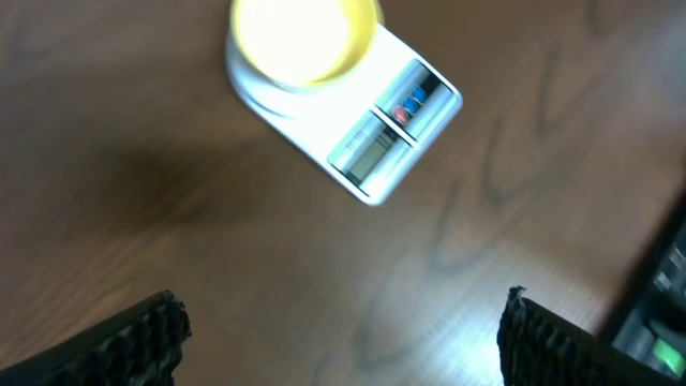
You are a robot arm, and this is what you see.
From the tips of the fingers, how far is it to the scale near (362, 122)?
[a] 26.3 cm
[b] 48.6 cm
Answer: [a] 26.3 cm
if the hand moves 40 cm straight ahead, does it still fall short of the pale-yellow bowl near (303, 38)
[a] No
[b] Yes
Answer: [a] No
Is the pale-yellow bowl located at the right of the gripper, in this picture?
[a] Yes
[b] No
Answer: [b] No
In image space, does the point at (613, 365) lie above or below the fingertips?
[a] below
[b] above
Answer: [a] below
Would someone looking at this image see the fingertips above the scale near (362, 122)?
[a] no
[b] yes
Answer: [a] no
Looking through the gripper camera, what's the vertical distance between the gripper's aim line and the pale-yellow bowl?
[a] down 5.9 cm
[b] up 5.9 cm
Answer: [b] up 5.9 cm
